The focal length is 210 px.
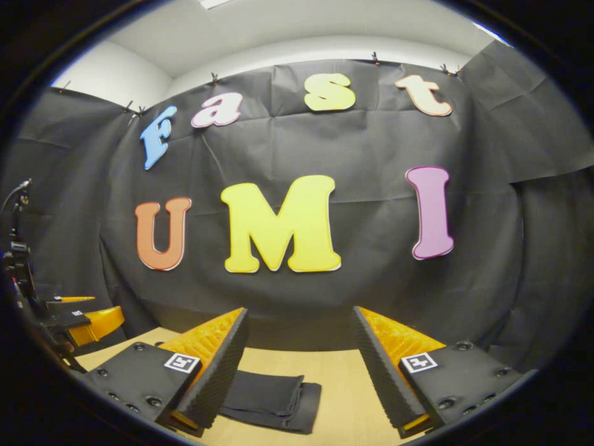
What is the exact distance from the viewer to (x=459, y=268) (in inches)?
26.02

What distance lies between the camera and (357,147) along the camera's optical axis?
828 mm

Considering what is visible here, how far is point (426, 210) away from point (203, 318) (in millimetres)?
1128

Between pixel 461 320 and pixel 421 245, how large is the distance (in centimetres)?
50.7

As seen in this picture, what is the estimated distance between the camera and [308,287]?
75.6 centimetres

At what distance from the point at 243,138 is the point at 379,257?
0.890 m

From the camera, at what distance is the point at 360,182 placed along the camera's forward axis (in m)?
0.787

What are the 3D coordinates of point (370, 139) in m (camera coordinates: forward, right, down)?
(0.830, 0.334, -0.434)

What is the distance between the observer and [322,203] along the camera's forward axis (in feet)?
2.585

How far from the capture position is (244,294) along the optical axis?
2.634ft

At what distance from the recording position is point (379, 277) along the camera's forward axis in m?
0.718

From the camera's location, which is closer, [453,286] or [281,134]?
[453,286]

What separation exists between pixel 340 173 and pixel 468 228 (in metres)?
0.633

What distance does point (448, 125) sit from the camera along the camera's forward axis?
28.54 inches

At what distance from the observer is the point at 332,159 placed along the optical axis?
0.828m

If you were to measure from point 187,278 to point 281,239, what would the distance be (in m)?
0.530

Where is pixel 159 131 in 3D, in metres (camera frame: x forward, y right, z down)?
(1.107, -0.990, -0.750)

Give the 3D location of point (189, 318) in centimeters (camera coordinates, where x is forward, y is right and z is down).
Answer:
(84.7, -55.1, 54.8)

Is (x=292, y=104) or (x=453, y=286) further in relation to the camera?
(x=292, y=104)

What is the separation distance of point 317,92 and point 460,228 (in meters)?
1.054
